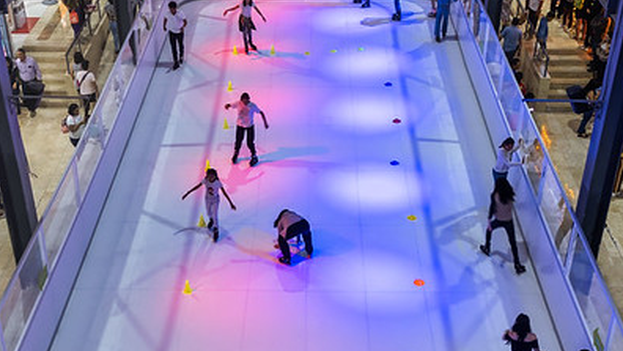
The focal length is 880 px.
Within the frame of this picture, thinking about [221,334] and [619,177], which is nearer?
[221,334]

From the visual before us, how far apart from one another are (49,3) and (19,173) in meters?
10.8

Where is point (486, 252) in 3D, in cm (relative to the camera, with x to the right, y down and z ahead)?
(239, 105, 1206)

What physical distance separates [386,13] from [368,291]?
408 inches

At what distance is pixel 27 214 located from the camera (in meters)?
11.9

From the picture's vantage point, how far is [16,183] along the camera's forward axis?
37.9 feet

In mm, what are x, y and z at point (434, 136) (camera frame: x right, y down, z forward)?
(2097, -665, 15105)

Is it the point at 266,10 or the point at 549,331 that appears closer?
the point at 549,331

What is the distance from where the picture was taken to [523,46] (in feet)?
62.6

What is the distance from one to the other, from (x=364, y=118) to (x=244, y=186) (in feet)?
10.0

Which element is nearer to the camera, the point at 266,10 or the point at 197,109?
the point at 197,109

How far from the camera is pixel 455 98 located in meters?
16.3

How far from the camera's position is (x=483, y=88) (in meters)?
15.5

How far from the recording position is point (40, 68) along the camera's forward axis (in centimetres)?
1849

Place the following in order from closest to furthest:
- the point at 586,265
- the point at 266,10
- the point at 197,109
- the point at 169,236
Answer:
the point at 586,265 → the point at 169,236 → the point at 197,109 → the point at 266,10

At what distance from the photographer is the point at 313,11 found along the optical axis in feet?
66.9

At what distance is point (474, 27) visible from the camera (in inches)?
665

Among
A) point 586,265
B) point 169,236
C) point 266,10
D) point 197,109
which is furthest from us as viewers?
point 266,10

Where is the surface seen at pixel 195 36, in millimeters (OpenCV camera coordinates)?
(-2486, -2968, 19055)

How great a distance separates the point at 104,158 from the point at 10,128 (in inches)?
80.9

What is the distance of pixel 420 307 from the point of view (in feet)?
36.6

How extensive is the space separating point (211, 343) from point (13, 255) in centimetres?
410

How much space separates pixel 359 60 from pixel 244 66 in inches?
91.4
